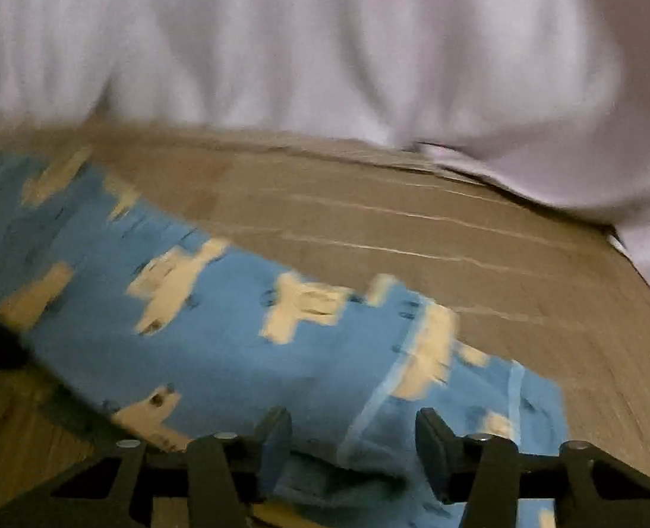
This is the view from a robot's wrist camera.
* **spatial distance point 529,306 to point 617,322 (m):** 0.094
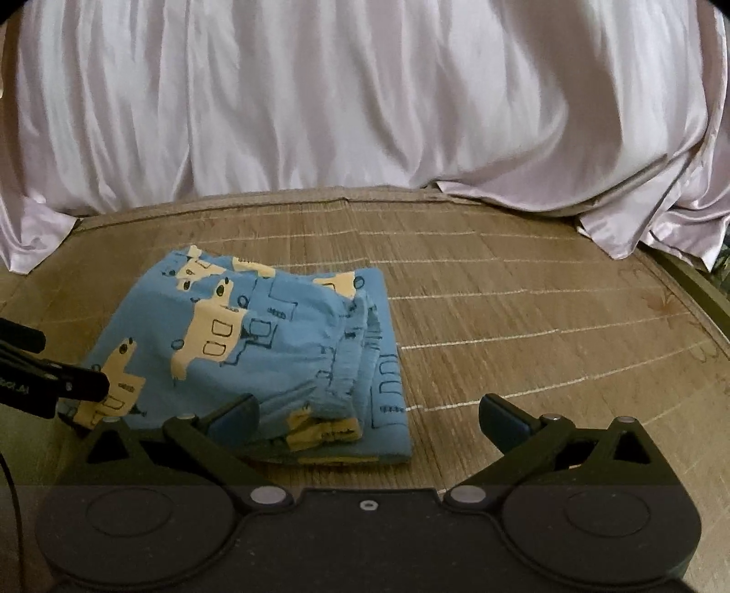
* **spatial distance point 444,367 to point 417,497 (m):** 0.194
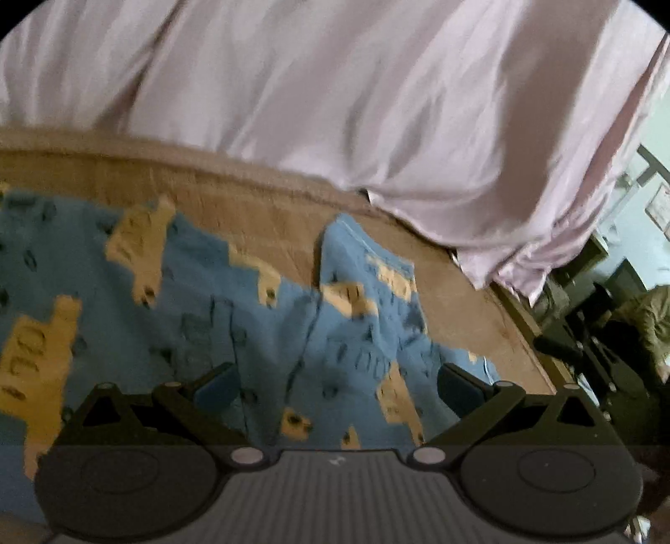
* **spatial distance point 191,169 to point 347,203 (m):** 0.252
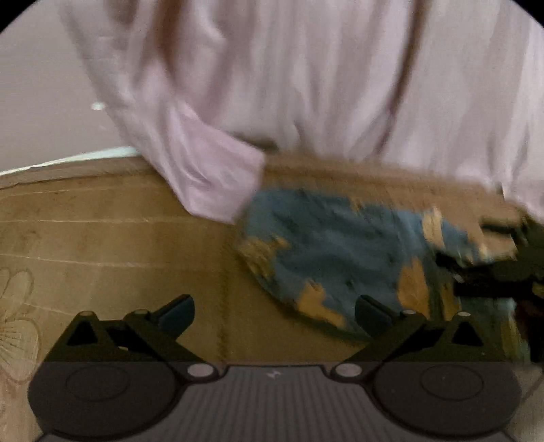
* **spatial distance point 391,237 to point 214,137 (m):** 0.260
